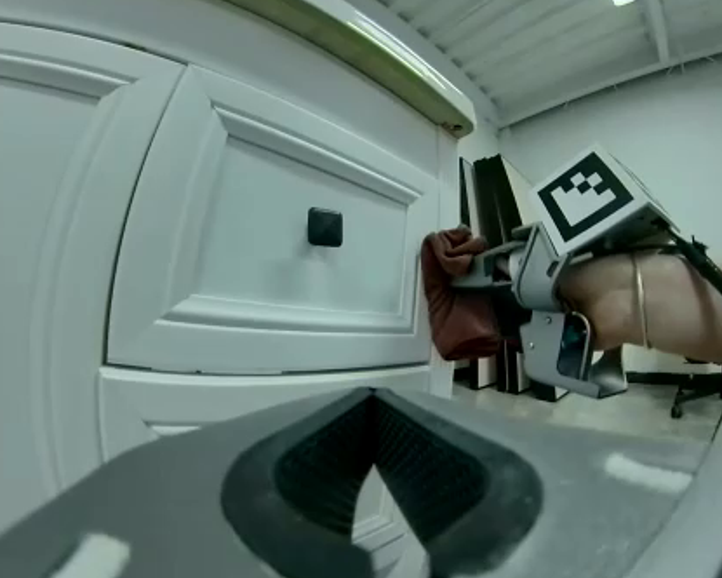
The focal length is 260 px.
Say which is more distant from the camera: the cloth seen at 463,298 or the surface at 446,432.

cloth seen at 463,298

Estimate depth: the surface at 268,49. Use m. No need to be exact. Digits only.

0.18

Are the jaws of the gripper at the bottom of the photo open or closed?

Closed, with the tips touching

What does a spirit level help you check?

Whether a surface is level or plumb

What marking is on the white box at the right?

A black and white square marker

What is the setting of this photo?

It is an indoor room, right beside a white cabinet with drawers.

